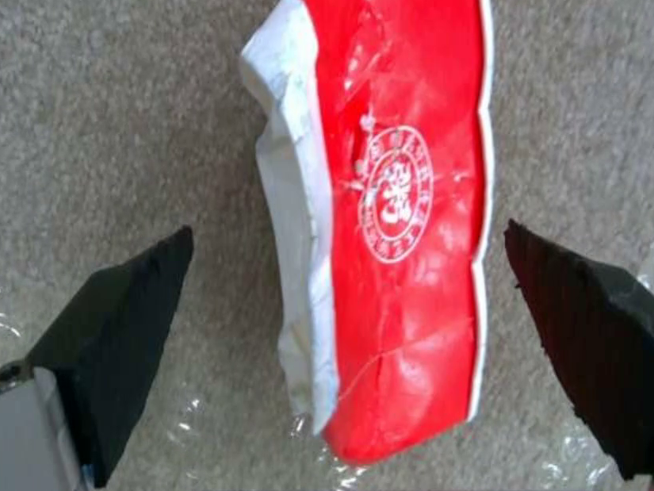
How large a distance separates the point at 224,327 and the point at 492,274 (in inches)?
5.18

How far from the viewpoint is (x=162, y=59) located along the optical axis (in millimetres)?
149

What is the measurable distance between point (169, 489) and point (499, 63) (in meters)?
0.213

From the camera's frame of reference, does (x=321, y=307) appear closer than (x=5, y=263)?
Yes

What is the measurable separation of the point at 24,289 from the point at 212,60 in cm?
10.4

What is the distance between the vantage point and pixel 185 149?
15.7 centimetres

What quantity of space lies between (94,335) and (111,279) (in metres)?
0.017

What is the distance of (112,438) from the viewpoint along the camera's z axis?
0.080 metres

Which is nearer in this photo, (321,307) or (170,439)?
(321,307)

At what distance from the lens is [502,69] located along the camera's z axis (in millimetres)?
176

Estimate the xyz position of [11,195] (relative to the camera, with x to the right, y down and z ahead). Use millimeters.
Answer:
(-123, -15, 147)

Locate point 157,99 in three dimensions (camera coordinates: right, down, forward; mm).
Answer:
(-67, -43, 151)

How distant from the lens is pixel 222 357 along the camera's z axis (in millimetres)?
177

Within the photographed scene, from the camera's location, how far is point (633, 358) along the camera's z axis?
79 millimetres

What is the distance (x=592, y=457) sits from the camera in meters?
0.228

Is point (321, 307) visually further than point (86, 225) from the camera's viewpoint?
No

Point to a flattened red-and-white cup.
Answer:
(391, 195)

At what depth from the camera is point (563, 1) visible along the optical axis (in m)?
0.176
